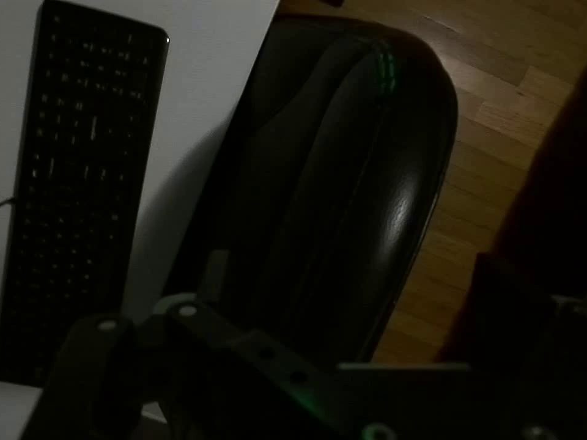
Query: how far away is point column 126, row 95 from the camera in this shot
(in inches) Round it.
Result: 20 in
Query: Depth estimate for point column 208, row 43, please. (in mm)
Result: 497 mm
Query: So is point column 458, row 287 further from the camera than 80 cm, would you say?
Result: yep
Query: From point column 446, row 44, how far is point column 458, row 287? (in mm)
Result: 703 mm
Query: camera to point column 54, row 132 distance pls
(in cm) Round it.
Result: 49 cm
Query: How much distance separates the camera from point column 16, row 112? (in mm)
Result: 487 mm
